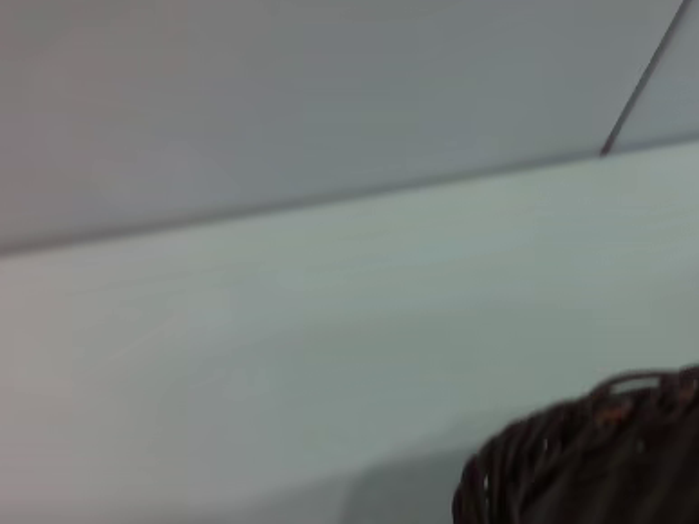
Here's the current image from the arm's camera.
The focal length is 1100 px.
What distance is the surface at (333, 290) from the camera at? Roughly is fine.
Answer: around 64 centimeters
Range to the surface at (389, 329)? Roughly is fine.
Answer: around 63 centimeters
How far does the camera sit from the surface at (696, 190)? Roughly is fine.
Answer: around 72 centimeters
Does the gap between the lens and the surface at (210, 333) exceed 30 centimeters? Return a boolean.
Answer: true
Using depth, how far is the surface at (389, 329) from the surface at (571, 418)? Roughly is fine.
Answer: around 22 centimeters
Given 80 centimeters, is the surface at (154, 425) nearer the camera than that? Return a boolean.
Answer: true
